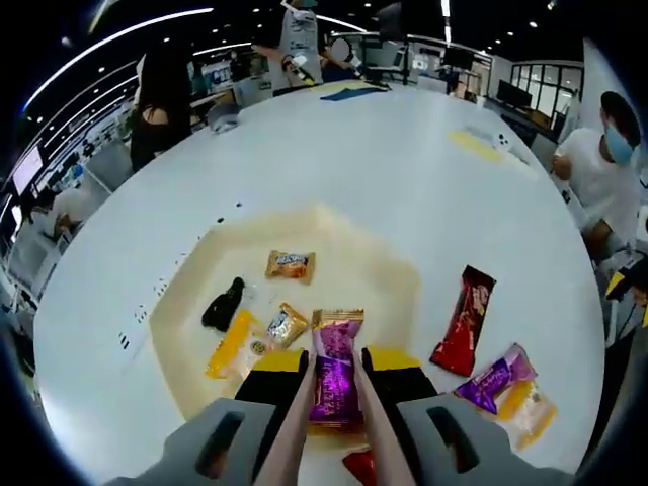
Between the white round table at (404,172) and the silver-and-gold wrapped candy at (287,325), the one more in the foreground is the silver-and-gold wrapped candy.
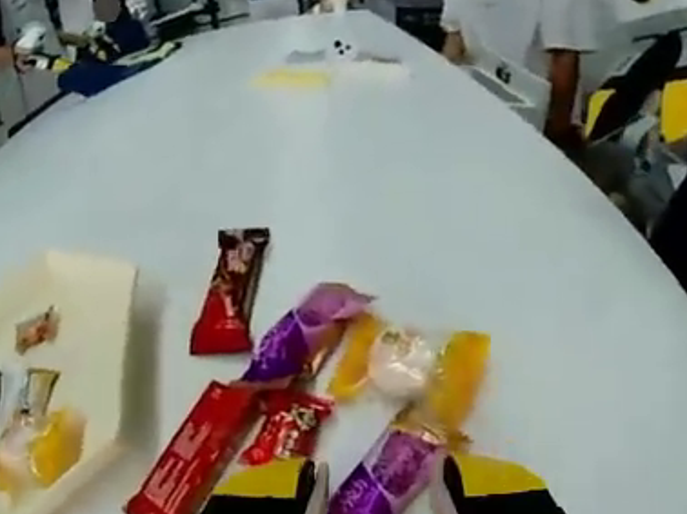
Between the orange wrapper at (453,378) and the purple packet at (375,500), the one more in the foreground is the purple packet.
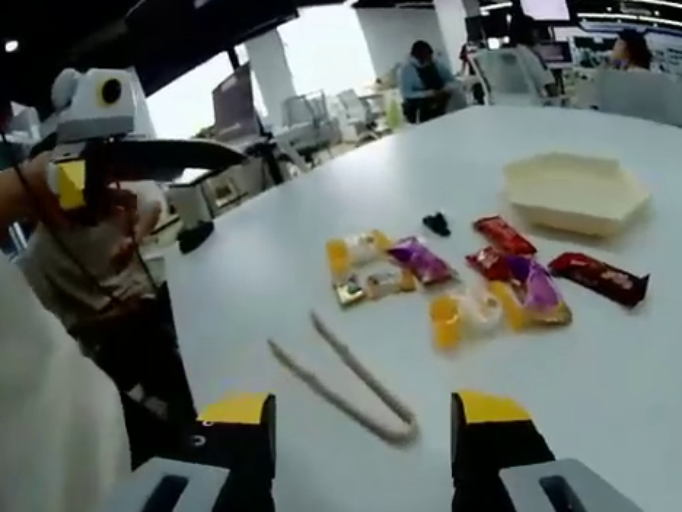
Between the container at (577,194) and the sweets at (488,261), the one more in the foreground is the sweets.
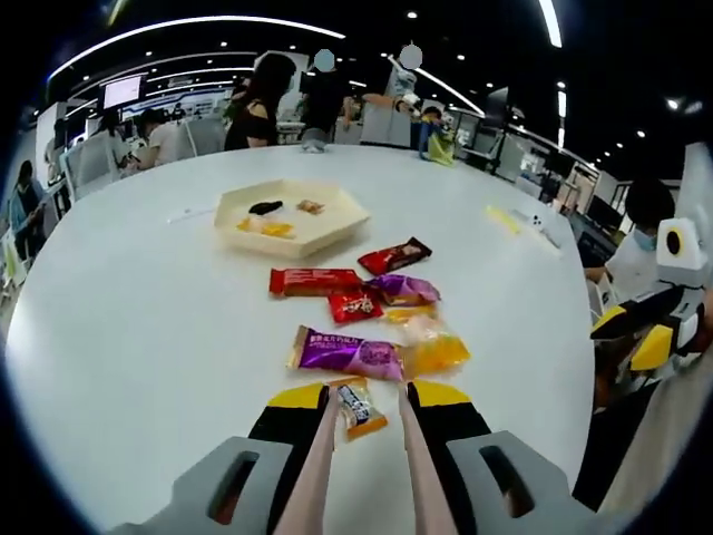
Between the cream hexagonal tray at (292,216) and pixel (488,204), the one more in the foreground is the cream hexagonal tray at (292,216).
